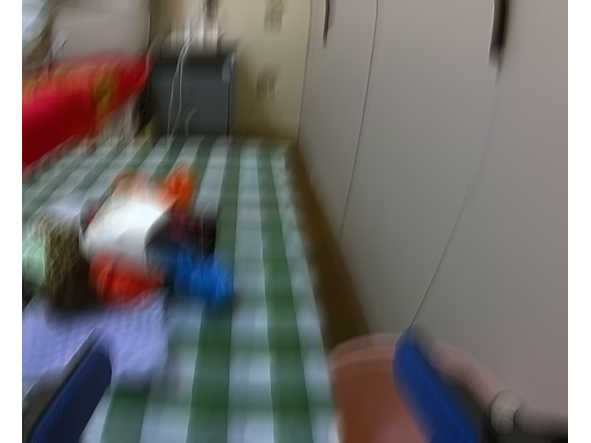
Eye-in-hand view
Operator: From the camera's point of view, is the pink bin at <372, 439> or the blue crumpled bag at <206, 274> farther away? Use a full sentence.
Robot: Between the pink bin at <372, 439> and the blue crumpled bag at <206, 274>, the one that lies farther from the camera is the pink bin.
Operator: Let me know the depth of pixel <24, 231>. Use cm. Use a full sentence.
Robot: From the viewpoint of this photo, pixel <24, 231> is 36 centimetres away.
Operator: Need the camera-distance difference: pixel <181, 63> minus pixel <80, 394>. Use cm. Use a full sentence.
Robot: The offset in depth of pixel <181, 63> relative to pixel <80, 394> is 111 centimetres.
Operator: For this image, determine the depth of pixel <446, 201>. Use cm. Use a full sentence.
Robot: By my estimate, pixel <446, 201> is 44 centimetres from the camera.
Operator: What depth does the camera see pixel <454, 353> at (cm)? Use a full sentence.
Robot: From the viewpoint of this photo, pixel <454, 353> is 39 centimetres away.
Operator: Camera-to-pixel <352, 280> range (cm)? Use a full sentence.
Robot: The camera is separated from pixel <352, 280> by 82 centimetres.
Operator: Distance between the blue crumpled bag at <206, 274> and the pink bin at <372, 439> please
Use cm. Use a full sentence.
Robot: From the blue crumpled bag at <206, 274> to the pink bin at <372, 439> it is 31 centimetres.
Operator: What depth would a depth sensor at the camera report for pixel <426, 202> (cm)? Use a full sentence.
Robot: Pixel <426, 202> sits 50 centimetres from the camera.
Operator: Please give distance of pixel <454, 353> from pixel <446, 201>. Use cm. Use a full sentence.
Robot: Between pixel <454, 353> and pixel <446, 201>, the distance is 20 centimetres.
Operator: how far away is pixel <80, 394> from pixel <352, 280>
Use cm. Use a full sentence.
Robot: Pixel <352, 280> and pixel <80, 394> are 78 centimetres apart.
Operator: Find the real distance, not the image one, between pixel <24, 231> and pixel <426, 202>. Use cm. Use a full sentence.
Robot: Measured in 3D, the distance from pixel <24, 231> to pixel <426, 202> is 58 centimetres.
